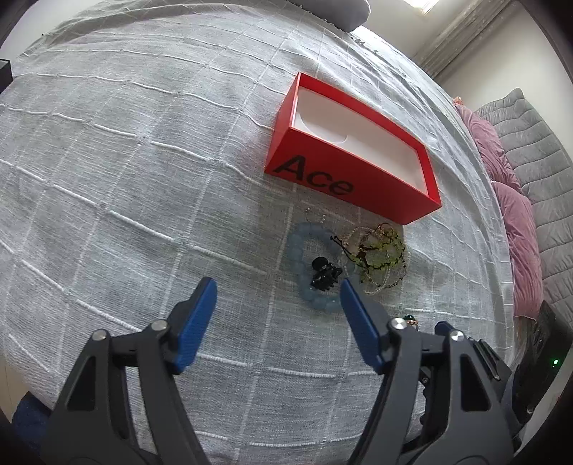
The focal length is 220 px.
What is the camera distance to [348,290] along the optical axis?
10.0 centimetres

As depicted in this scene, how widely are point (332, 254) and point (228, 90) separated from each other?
20.6 cm

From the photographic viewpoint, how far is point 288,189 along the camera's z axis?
18.9 centimetres

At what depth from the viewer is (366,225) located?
20.9 centimetres

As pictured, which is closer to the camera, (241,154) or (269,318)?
(269,318)

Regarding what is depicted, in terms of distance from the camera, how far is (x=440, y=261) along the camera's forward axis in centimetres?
25.1

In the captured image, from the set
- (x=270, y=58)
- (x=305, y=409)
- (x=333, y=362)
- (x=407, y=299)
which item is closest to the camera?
(x=305, y=409)

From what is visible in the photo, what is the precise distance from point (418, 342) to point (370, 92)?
460 mm

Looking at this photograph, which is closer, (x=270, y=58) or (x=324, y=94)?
(x=324, y=94)

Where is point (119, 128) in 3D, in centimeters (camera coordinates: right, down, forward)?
(-14.2, -8.7, 14.6)

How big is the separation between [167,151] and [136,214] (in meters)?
0.058

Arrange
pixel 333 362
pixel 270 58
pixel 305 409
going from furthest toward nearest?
pixel 270 58 > pixel 333 362 > pixel 305 409

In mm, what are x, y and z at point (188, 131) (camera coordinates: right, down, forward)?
(-79, -83, 171)

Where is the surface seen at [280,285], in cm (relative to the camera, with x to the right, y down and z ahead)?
(0.2, 4.3, 15.5)

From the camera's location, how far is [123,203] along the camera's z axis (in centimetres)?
12.9

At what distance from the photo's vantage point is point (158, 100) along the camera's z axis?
0.172 m

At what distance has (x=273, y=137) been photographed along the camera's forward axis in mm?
193

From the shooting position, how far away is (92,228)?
11.4 cm

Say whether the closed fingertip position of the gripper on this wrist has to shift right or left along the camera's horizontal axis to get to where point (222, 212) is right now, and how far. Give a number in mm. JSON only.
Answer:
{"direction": "left", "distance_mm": 40}

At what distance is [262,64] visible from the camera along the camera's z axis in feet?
0.863

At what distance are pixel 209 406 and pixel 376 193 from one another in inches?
8.55

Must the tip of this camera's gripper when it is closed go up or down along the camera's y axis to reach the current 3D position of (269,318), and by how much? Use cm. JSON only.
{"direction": "down", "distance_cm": 2.9}

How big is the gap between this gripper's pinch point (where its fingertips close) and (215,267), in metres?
0.043

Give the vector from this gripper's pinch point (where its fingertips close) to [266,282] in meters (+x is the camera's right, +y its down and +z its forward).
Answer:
(-0.007, 0.005, 0.021)

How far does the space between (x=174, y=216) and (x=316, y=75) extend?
31.6 centimetres

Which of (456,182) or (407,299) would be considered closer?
(407,299)

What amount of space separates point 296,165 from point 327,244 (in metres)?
0.071
